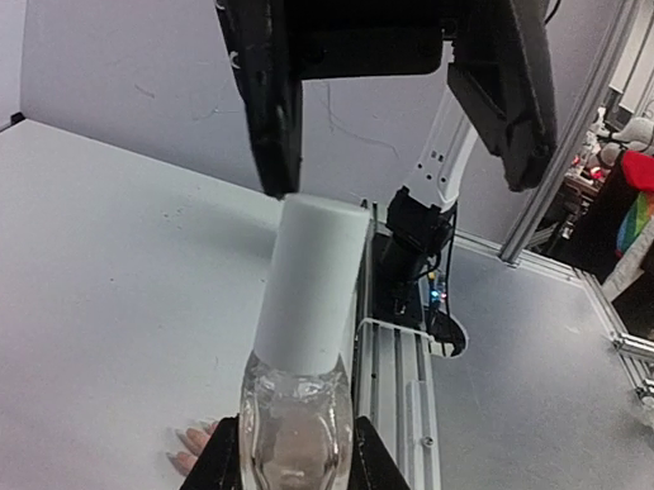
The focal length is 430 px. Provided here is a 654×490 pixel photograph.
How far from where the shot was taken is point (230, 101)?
2.321ft

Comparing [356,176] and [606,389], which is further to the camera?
[356,176]

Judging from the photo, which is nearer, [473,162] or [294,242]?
[294,242]

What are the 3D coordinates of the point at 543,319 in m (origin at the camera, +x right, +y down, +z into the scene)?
(0.372, 0.132, 0.676)

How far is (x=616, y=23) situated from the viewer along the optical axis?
55.0 cm

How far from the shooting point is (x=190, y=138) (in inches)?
29.48

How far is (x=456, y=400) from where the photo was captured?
47.7cm

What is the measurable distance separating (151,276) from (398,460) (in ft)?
1.164

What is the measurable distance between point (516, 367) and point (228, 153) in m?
0.597

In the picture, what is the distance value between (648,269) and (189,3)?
4.716 ft

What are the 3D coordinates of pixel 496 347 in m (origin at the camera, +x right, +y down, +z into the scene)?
(0.243, 0.149, 0.580)

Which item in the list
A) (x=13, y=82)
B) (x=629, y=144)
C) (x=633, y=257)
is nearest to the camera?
(x=13, y=82)

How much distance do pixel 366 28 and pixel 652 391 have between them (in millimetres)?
749

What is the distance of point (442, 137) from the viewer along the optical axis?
1.620 feet

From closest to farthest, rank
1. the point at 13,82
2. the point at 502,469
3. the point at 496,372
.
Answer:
the point at 502,469, the point at 496,372, the point at 13,82

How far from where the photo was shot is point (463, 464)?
40.4 centimetres

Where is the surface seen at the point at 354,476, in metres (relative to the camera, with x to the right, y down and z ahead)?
(0.005, 0.042, 0.071)

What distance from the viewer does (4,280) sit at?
0.404 metres

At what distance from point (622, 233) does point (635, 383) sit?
777 millimetres

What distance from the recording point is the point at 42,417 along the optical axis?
308 mm

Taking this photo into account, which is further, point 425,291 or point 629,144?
point 629,144

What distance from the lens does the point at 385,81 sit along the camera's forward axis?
672 millimetres
